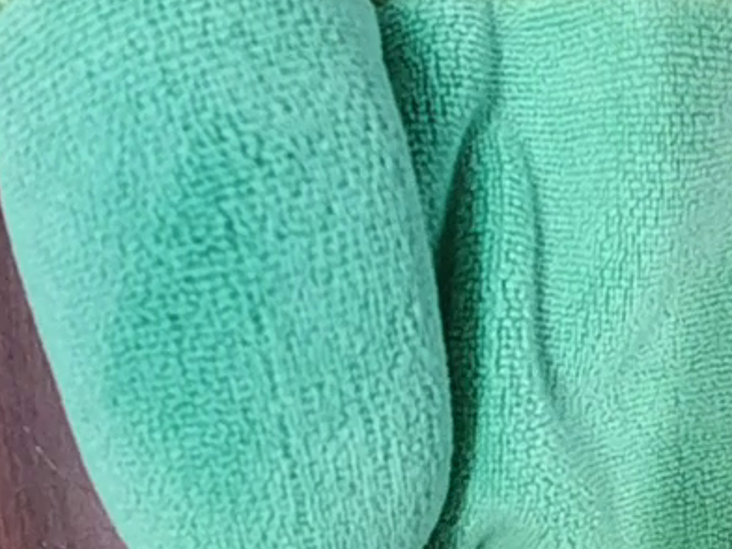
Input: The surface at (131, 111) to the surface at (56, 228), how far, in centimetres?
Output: 1.6 cm
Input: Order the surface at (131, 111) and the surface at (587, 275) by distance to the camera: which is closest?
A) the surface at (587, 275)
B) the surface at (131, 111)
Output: B)
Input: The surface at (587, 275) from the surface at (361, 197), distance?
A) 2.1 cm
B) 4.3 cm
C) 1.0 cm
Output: B)
